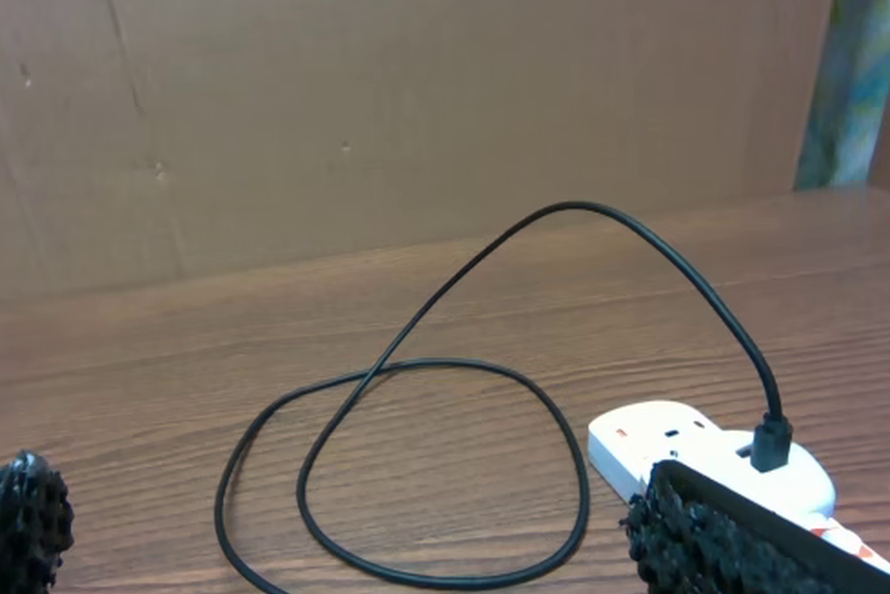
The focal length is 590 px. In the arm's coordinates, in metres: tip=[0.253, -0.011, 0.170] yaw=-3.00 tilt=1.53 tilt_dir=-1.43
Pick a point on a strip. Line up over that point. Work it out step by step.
Strip: at (692, 447)
Going straight down, the gripper lands: below the picture
Offset right in the picture ≈ 0.138 m
Offset up in the picture ≈ 0.140 m
Picture right, in the arm's axes = (cos(yaw), sin(yaw)) = (cos(-3.00), sin(-3.00)) = (-0.990, -0.141)
Picture up, in the arm's axes = (-sin(yaw), cos(yaw)) = (0.141, -0.990)
Move = offset right × picture right + offset up × picture up = 0.138 × (-0.990, -0.141) + 0.140 × (0.141, -0.990) = (-0.117, -0.158) m
Goal = tip + move = (0.253, -0.011) + (-0.117, -0.158) = (0.136, -0.169) m
Length of the move = √((-0.117)² + (-0.158)²) = 0.197 m
Lined up to begin with (within 0.02 m)? 0.197 ≥ 0.02, so no
